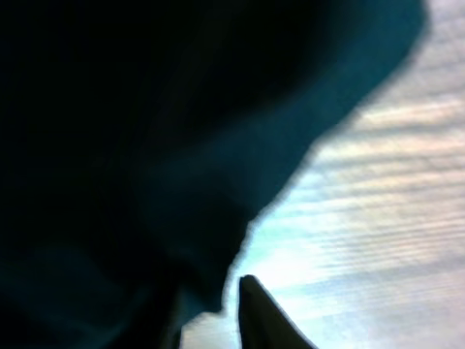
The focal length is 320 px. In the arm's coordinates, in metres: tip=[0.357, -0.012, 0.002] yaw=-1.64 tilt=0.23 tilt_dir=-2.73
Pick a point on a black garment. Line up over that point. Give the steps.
Black garment: at (114, 121)
Going straight down, the gripper lands at: (207, 255)
Offset right in the picture ≈ -0.021 m
Offset up in the picture ≈ 0.050 m
Picture right, in the arm's axes = (cos(yaw), sin(yaw)) = (cos(-1.64), sin(-1.64)) = (-0.069, -0.998)
Picture up, in the arm's axes = (-sin(yaw), cos(yaw)) = (0.998, -0.069)
Move = offset right × picture right + offset up × picture up = -0.021 × (-0.069, -0.998) + 0.050 × (0.998, -0.069) = (0.051, 0.018) m
Target = tip + move = (0.357, -0.012) + (0.051, 0.018) = (0.408, 0.006) m
Length of the move = √(0.051² + 0.018²) = 0.054 m
Lined up before the move (within 0.02 m)? 0.054 ≥ 0.02, so no
